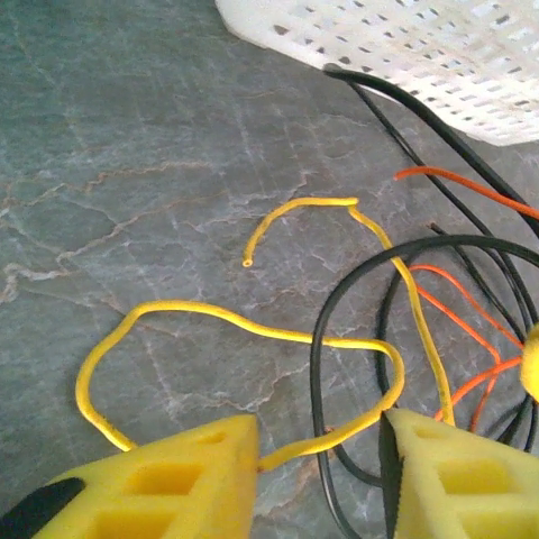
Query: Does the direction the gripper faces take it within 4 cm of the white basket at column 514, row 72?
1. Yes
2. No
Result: 2. No
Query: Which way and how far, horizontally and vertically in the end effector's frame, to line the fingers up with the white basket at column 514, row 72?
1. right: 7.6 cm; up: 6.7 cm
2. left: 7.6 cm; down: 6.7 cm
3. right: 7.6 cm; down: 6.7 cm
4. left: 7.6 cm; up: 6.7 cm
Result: 1. right: 7.6 cm; up: 6.7 cm
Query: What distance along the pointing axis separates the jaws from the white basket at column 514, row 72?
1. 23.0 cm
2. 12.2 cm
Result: 2. 12.2 cm
